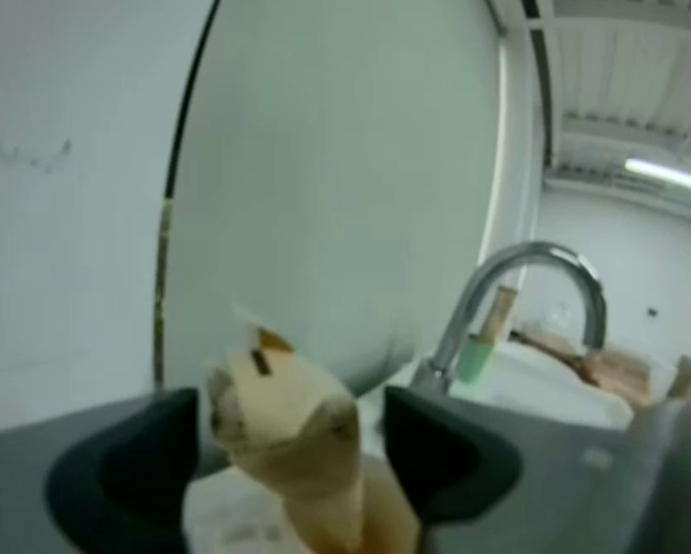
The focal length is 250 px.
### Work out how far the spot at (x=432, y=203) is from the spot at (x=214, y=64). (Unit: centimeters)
60.2 cm

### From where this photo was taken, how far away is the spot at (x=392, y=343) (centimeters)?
68.6 cm

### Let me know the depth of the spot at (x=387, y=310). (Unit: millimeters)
606 mm

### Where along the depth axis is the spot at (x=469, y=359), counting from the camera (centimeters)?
49.4 cm

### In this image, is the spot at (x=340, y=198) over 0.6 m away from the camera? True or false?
False

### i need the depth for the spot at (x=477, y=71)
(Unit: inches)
33.5 in

